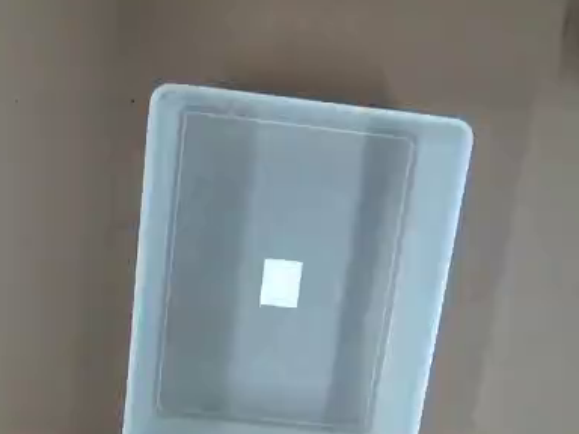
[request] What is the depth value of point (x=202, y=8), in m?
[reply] It's 0.509 m away.
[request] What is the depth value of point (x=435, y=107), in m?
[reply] It's 0.537 m away.
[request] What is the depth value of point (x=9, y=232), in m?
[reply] It's 0.524 m away.
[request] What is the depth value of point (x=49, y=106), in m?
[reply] It's 0.511 m away.
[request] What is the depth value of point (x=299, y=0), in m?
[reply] It's 0.514 m away.
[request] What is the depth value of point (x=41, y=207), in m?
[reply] It's 0.523 m away.
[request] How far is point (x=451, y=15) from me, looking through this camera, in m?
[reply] 0.526 m, roughly.
